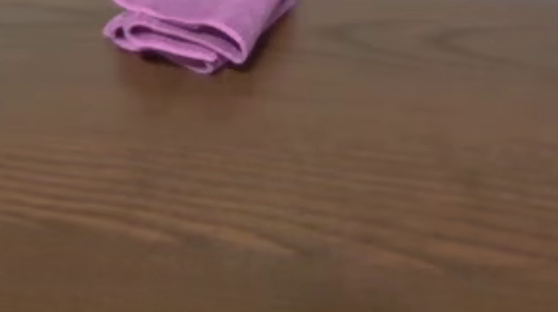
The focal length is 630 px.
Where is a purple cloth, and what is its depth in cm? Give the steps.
Location: (196, 20)
Opposite edges: (113, 1), (270, 28)
Size in the image = √((270 - 113)² + (28 - 1)²) = 159 px
True size ≈ 12.1 cm
Distance from the camera = focal length × true size / size in the image = 630 × 12.1 / 159 = 47.9 cm
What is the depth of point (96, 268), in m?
0.316
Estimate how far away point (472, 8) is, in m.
0.563
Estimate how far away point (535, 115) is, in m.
0.421
